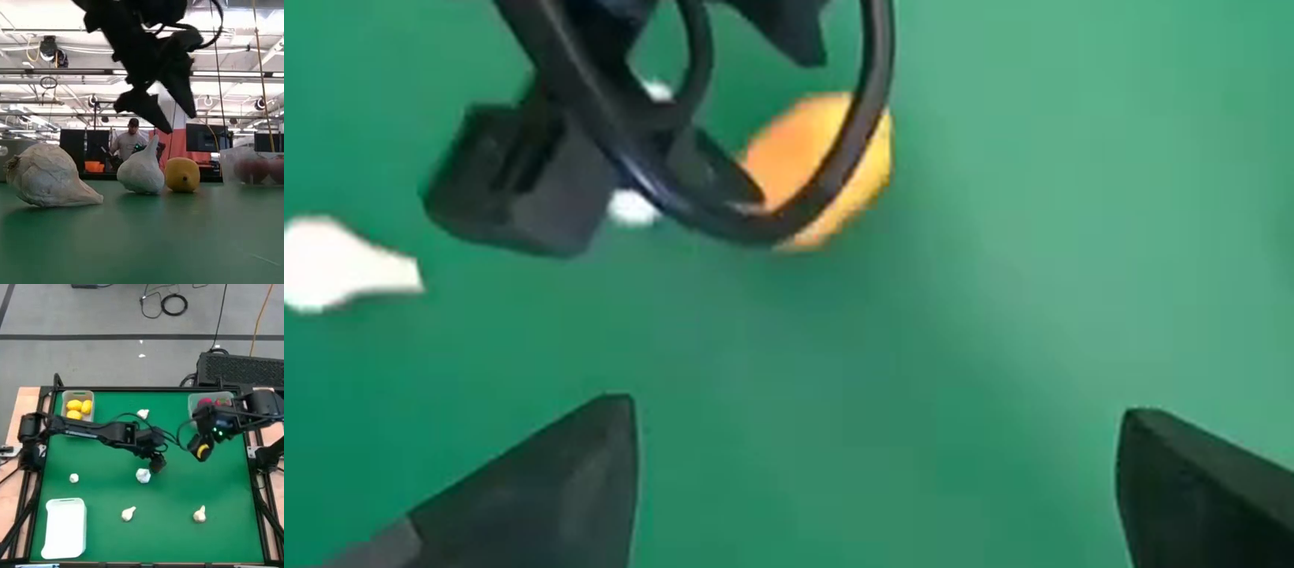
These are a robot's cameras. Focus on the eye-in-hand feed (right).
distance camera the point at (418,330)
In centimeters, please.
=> 46.0 cm
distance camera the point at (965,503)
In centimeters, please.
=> 41.1 cm
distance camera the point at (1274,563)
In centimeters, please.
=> 7.7 cm
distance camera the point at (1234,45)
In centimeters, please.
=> 40.6 cm
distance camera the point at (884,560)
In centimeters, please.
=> 41.5 cm
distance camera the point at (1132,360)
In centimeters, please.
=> 40.4 cm
